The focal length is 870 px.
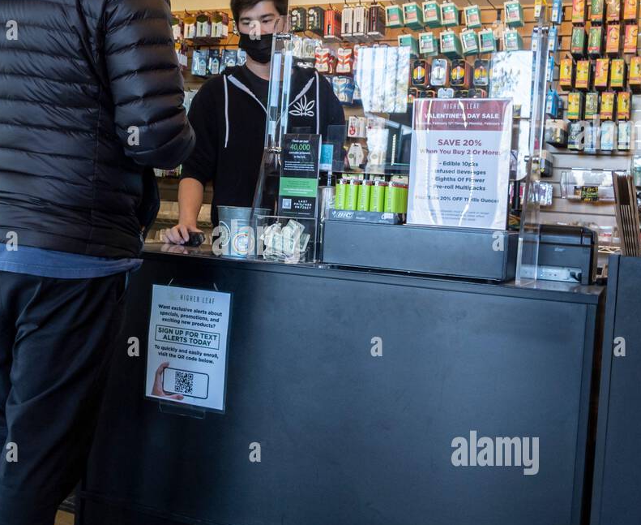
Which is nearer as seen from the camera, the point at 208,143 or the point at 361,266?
the point at 361,266

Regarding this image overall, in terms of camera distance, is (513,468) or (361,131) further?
(361,131)

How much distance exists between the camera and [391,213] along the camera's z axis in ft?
7.29

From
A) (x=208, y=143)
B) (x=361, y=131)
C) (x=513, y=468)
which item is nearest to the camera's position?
(x=513, y=468)

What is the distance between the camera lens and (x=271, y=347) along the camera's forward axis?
90.4 inches

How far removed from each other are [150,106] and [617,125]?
4.50 m

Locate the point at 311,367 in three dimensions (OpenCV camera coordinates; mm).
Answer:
(-24, 272, 2246)

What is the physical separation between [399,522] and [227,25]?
18.1 feet

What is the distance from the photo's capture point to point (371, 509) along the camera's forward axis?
2.17m

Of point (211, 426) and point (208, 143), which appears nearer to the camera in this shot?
point (211, 426)

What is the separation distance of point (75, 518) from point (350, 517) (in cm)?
90

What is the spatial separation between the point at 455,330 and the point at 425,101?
23.5 inches

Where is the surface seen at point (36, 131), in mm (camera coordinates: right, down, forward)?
(-636, -293, 1922)

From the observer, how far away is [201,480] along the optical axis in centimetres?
237

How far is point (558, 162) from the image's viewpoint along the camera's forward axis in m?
6.02

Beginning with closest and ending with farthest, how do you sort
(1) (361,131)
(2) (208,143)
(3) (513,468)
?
1. (3) (513,468)
2. (1) (361,131)
3. (2) (208,143)

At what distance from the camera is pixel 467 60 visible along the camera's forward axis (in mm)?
2267

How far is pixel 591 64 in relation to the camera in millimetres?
5808

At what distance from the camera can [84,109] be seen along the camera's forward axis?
1.94m

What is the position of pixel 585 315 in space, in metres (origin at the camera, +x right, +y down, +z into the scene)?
(0.58, 0.12, 1.97)

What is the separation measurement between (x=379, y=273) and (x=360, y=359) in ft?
0.72

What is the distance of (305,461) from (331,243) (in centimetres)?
57

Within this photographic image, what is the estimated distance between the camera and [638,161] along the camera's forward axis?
5573mm
